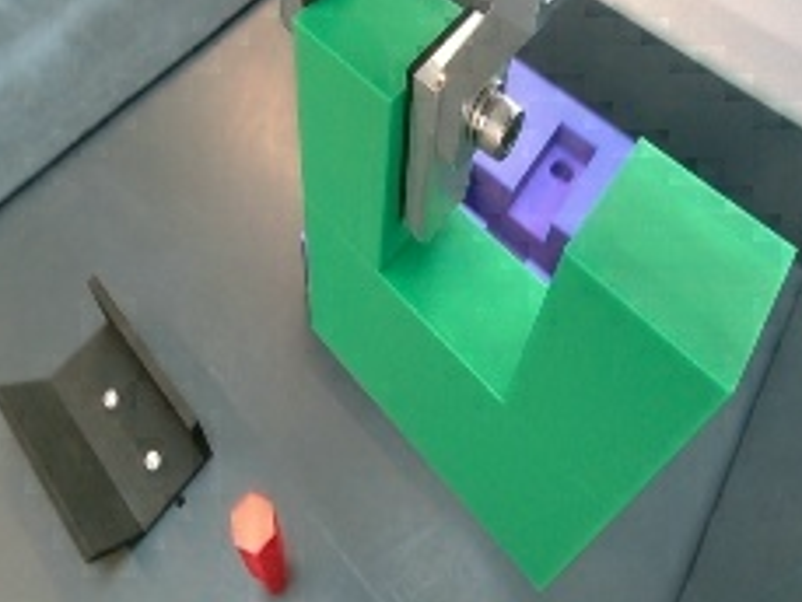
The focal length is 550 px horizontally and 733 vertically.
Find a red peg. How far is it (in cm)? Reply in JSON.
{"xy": [257, 537], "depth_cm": 26.4}
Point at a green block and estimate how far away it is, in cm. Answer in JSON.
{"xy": [544, 407], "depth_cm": 11.9}
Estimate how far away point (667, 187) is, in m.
0.099
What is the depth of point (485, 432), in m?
0.144
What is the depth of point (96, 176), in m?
0.491
